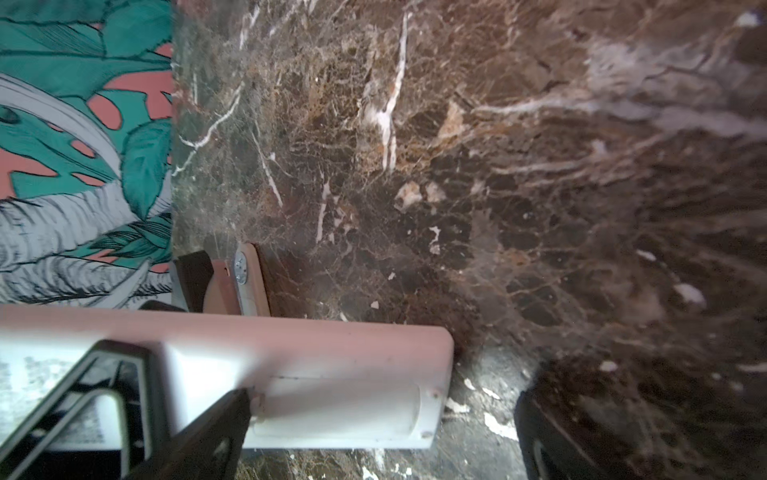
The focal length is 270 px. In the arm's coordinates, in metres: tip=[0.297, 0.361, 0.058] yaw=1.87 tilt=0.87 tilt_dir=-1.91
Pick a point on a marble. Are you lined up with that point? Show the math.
Marble: pixel (491, 169)
Going straight down, the gripper lands at: (389, 395)
Offset right in the image ≈ 0.024 m
Offset up in the image ≈ 0.080 m
Image right, in the arm's axes = (cos(yaw), sin(yaw)) = (cos(1.87), sin(1.87)) = (-0.295, 0.956)
Image up, in the arm's axes = (-sin(yaw), cos(yaw)) = (-0.956, -0.295)
Move = offset right × image right + offset up × image up = 0.024 × (-0.295, 0.956) + 0.080 × (-0.956, -0.295) = (-0.084, -0.001) m
Goal = tip + move = (0.297, 0.361) + (-0.084, -0.001) = (0.213, 0.360) m
Distance to move = √((-0.084)² + (-0.001)²) = 0.084 m
Lined up (within 0.02 m)? 0.084 ≥ 0.02, so no
